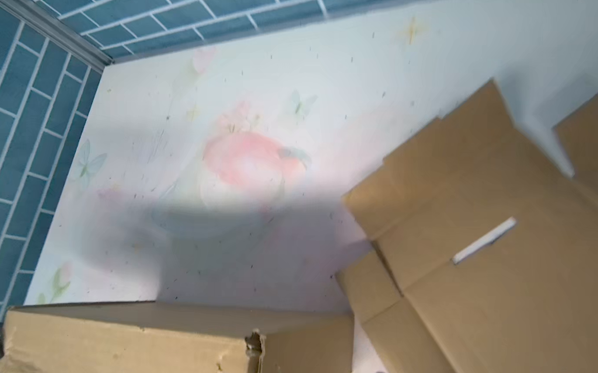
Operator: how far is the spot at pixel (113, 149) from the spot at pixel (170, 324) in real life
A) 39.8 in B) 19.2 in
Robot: B
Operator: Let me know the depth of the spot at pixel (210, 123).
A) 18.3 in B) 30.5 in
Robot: A
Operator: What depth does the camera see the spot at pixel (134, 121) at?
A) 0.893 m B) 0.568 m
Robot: B
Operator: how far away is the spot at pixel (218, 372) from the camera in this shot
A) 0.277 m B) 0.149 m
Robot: B
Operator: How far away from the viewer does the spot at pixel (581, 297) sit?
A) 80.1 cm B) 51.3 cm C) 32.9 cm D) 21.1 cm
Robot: D
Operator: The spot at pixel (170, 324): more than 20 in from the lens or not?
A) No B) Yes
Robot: A
